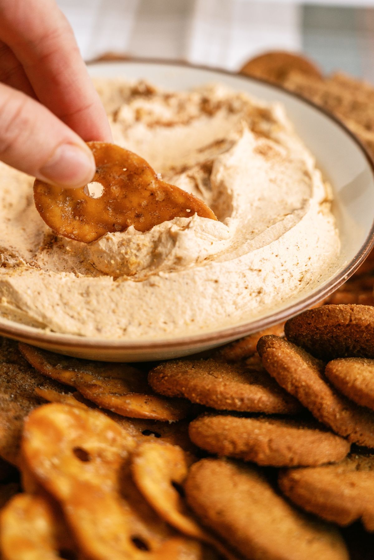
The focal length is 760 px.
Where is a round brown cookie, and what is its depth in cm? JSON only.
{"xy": [267, 440], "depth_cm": 21.5}
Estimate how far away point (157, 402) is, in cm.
23.6
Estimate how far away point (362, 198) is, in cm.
30.2
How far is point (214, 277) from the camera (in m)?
0.244
